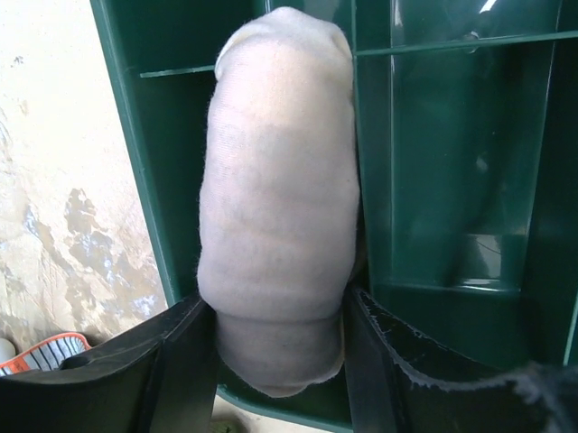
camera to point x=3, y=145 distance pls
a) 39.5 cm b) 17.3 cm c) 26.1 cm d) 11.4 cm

c)

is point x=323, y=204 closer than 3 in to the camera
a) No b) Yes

a)

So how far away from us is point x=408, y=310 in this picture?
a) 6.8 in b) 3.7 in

a)

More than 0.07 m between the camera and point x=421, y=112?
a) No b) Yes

b)

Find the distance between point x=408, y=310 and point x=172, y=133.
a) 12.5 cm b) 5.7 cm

a)

